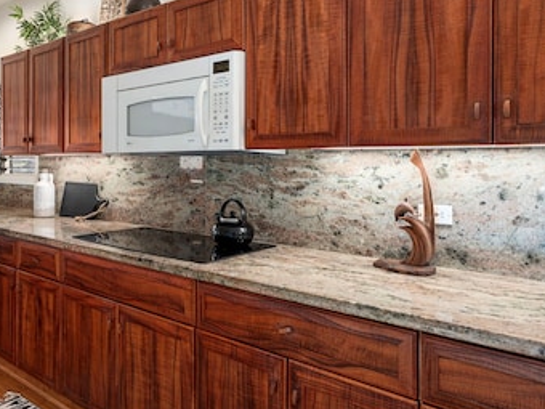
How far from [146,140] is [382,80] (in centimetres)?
116

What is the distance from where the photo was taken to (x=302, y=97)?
1854 millimetres

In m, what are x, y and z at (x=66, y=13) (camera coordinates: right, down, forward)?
(-1.58, -1.47, 3.28)

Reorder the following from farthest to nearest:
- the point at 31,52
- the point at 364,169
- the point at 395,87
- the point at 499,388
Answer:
the point at 31,52
the point at 364,169
the point at 395,87
the point at 499,388

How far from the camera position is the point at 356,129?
1760mm

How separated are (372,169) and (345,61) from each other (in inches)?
19.7

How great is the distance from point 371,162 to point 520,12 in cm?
76

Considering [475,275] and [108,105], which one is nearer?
[475,275]

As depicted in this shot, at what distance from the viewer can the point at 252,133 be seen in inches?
78.0

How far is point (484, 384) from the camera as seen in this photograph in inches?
49.5

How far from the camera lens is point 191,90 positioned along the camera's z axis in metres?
2.07

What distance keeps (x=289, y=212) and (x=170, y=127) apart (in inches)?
27.3

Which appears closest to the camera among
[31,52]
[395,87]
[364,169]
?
[395,87]

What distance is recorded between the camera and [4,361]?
2.83m

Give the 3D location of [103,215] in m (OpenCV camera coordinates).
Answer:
(-1.16, 0.08, 3.03)

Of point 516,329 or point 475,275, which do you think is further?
point 475,275

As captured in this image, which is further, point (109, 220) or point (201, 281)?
point (109, 220)

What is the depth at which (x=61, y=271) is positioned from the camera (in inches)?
88.4

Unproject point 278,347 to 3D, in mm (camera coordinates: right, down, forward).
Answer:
(5, 459, 1570)

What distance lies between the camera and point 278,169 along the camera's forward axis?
230 cm

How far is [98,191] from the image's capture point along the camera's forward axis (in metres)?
3.09

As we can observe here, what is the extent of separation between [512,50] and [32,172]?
3387 millimetres

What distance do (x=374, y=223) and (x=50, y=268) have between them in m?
1.61
